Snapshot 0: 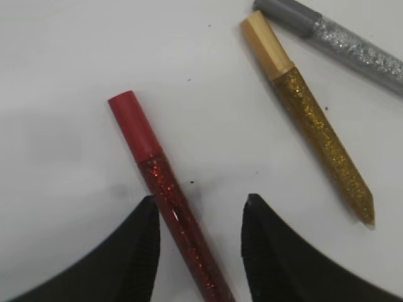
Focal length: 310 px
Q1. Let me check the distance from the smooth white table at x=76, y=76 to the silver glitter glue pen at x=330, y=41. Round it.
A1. 5in

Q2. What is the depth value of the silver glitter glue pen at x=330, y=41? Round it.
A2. 6in

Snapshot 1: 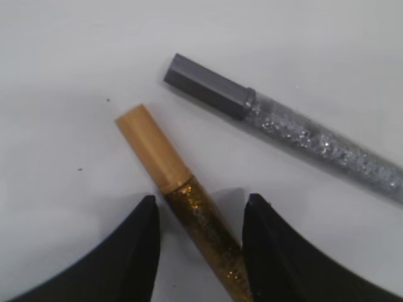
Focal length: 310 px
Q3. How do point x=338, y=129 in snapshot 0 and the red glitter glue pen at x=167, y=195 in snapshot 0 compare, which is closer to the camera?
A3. The red glitter glue pen at x=167, y=195 in snapshot 0

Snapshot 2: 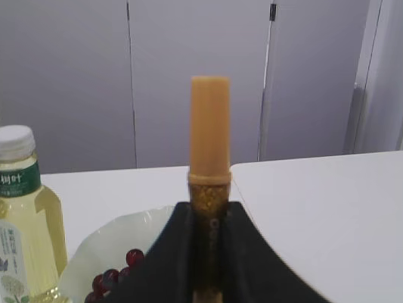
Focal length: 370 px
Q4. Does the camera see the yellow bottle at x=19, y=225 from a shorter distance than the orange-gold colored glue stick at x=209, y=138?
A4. No

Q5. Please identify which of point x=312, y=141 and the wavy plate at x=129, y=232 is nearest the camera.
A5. The wavy plate at x=129, y=232

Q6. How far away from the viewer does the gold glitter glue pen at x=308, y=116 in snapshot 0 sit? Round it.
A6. 6in

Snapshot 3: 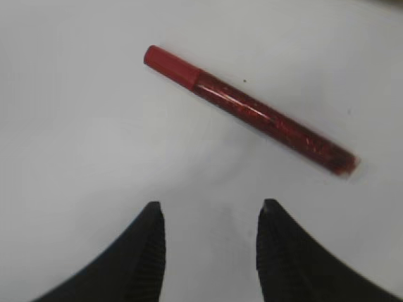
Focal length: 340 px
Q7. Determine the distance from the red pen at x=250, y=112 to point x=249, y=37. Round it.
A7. 2in

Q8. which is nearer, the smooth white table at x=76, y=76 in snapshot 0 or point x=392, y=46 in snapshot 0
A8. The smooth white table at x=76, y=76 in snapshot 0

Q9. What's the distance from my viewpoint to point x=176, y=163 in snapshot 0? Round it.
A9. 6in

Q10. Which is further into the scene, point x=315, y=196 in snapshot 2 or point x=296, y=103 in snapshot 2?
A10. Point x=296, y=103 in snapshot 2

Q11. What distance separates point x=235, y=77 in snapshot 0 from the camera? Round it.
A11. 6in

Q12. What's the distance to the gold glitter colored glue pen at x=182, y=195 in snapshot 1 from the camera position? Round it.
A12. 4in

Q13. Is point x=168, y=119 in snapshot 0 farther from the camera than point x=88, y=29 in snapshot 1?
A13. Yes

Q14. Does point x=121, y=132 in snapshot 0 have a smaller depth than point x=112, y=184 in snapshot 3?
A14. Yes

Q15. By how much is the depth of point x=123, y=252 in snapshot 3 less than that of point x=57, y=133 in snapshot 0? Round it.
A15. 2in

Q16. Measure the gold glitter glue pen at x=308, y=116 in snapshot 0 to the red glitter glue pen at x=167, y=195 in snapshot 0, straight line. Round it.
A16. 3in

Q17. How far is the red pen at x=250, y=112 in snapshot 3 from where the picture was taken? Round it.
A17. 7in

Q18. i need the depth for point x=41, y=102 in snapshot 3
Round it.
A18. 8in

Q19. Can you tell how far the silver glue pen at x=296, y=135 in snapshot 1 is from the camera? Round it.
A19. 5in

